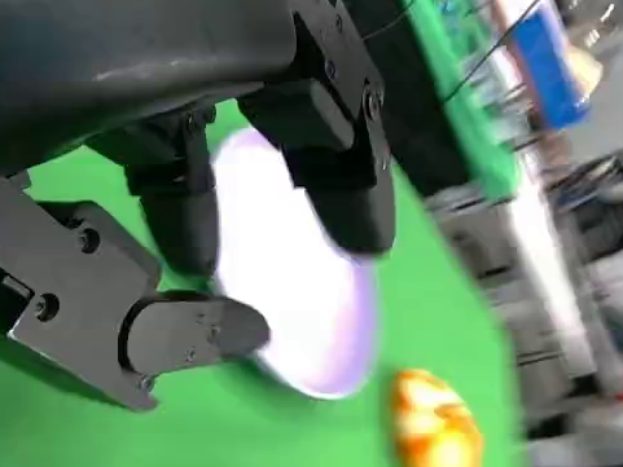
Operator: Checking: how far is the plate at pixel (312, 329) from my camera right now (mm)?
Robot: 383 millimeters
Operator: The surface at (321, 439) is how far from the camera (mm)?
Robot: 351 millimeters
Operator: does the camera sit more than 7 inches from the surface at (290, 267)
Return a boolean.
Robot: True
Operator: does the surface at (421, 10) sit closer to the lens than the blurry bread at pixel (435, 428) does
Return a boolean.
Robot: False
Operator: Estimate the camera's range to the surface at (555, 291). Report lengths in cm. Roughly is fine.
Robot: 131 centimeters
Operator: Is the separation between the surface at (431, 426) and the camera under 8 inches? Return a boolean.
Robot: False
